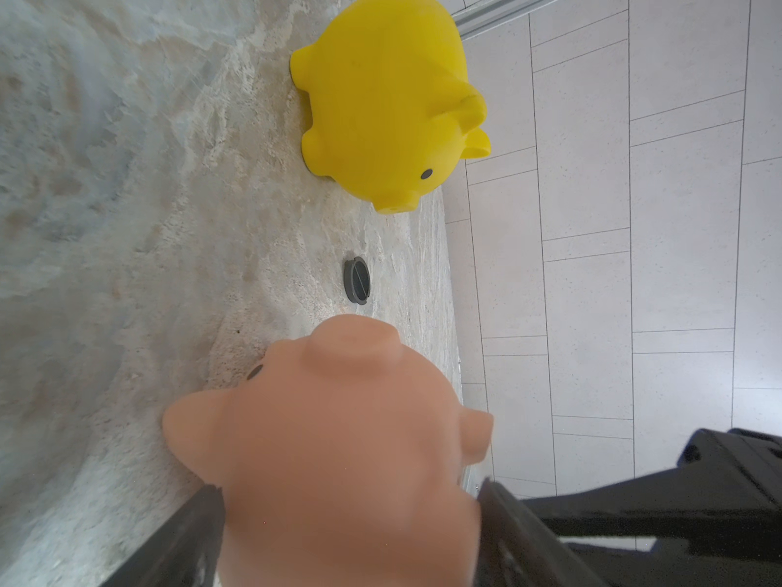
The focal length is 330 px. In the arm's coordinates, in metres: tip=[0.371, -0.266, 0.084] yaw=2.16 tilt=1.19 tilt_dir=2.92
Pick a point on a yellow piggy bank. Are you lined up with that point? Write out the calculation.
Yellow piggy bank: at (381, 112)
Going straight down, the gripper lands at: (350, 494)
Offset right in the picture ≈ 0.057 m
Offset up in the picture ≈ 0.172 m
Picture right, in the arm's axes = (cos(yaw), sin(yaw)) = (cos(2.16), sin(2.16)) = (-0.556, 0.831)
Picture up, in the arm's axes = (-sin(yaw), cos(yaw)) = (-0.831, -0.556)
Move = offset right × picture right + offset up × picture up = 0.057 × (-0.556, 0.831) + 0.172 × (-0.831, -0.556) = (-0.175, -0.048) m
Target = tip + move = (0.371, -0.266) + (-0.175, -0.048) = (0.196, -0.314) m
Distance to move = √((-0.175)² + (-0.048)²) = 0.181 m
Lined up (within 0.02 m)? 0.181 ≥ 0.02, so no
